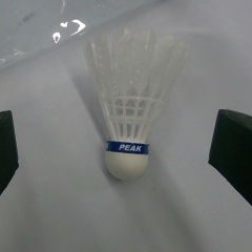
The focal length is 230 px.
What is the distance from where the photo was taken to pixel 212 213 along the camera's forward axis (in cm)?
14.6

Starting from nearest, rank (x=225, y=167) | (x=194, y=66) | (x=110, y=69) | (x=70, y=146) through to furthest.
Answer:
1. (x=225, y=167)
2. (x=110, y=69)
3. (x=70, y=146)
4. (x=194, y=66)

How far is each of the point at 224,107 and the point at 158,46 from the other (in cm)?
7.6

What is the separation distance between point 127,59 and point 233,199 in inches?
4.22

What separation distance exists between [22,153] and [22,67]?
69mm

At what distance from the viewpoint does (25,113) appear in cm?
15.8

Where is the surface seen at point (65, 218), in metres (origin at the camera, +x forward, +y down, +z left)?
(0.139, 0.057, 0.038)

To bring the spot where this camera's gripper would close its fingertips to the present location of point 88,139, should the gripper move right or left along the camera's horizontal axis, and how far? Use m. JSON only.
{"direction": "left", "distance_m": 0.020}

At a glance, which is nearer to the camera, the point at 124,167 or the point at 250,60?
the point at 124,167

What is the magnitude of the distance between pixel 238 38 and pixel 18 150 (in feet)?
0.609

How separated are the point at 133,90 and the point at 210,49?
0.304 ft

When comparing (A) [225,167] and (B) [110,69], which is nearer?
(A) [225,167]

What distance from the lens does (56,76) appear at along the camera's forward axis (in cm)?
16.9

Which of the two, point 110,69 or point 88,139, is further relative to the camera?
point 88,139

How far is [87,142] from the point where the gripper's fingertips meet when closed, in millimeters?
47

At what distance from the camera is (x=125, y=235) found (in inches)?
5.44

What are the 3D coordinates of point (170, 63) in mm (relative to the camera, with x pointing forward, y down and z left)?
(125, -33, -23)

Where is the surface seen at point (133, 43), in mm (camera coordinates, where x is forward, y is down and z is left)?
(119, -43, -4)

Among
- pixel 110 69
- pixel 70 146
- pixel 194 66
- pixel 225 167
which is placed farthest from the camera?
pixel 194 66

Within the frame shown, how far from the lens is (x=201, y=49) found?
0.183 metres

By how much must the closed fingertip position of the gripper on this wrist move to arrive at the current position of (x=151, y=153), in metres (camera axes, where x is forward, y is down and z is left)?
(0.042, 0.012, -0.022)

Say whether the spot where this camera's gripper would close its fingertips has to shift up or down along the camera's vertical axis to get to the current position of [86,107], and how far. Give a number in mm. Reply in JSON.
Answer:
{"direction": "up", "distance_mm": 20}

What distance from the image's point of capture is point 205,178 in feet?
0.500

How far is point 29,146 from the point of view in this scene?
0.495 ft

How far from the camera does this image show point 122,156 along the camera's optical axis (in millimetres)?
128

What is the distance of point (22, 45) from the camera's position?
175mm

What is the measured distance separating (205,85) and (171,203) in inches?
3.42
